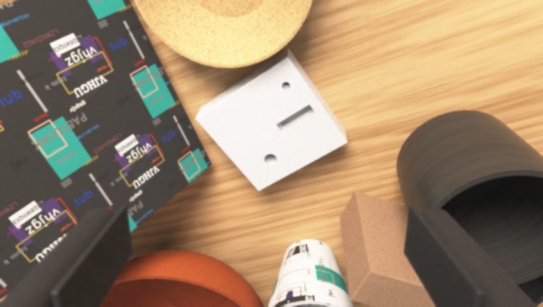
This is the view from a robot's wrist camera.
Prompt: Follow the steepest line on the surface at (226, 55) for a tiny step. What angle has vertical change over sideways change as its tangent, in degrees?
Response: 53

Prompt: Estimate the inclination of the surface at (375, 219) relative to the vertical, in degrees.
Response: 0

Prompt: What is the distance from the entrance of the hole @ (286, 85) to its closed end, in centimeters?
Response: 0.8

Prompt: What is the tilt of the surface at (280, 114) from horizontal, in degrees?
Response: 0

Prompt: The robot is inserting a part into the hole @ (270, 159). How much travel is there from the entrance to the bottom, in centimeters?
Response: 1.1

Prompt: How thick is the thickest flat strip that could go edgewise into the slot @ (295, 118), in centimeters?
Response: 0.7

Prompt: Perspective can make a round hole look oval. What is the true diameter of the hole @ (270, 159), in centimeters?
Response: 0.9

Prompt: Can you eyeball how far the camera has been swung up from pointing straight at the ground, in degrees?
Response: 31

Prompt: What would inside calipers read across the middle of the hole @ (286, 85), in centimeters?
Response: 0.5

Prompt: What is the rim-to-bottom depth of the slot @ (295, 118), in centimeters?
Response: 0.8

